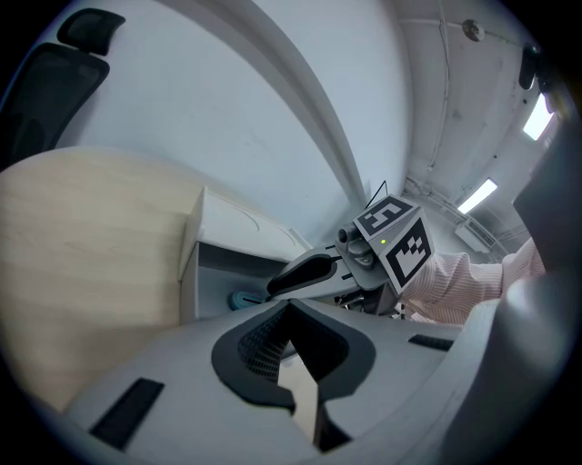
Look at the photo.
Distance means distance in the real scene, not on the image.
What's the as-the-crow-flies distance from pixel [286, 113] to pixel [210, 121]? Answer: 42.5 cm
Looking at this photo, is pixel [235, 225] or pixel [306, 239] farther from where the picture was taken? Answer: Pixel [306, 239]
Let me check the distance from pixel [306, 239] to pixel [235, 225]. Answer: 147.5 cm
Find the distance between pixel [383, 191] and the camera. Answer: 141.2 cm
Please estimate how far pixel [383, 191] lies from pixel [344, 238]. Answer: 167.5 cm
Along the viewing direction, how far away is pixel [344, 238]? Answer: 17.9 cm
